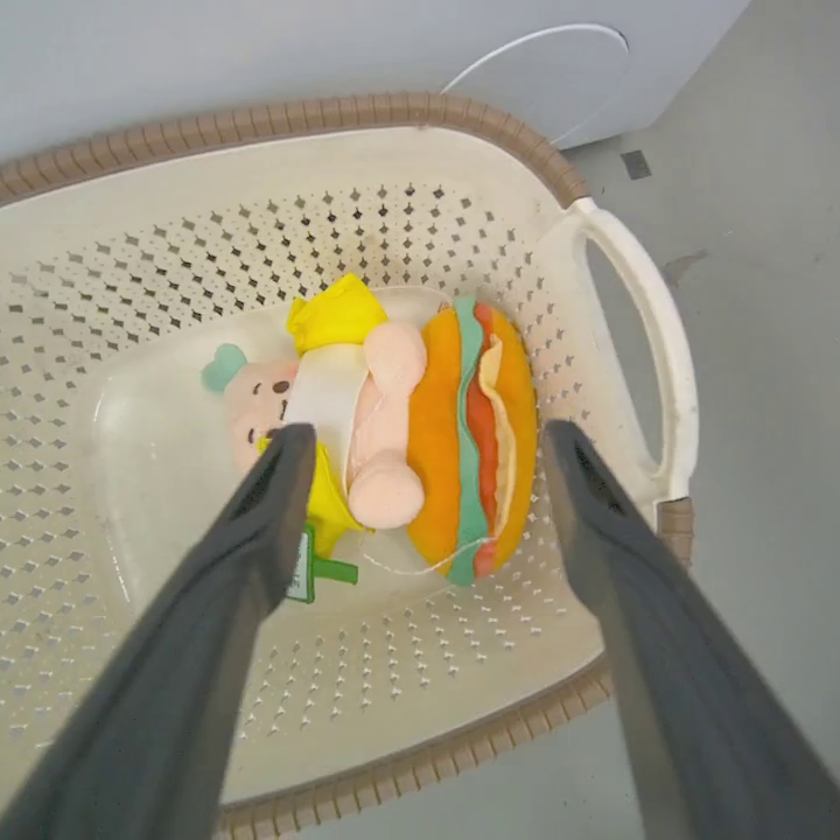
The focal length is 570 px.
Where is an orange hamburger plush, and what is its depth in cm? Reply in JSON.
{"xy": [471, 418], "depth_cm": 26.8}
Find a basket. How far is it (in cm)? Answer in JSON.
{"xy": [25, 310], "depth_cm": 26.5}
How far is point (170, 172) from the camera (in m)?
0.222
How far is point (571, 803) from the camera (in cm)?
33.5
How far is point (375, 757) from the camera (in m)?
0.188
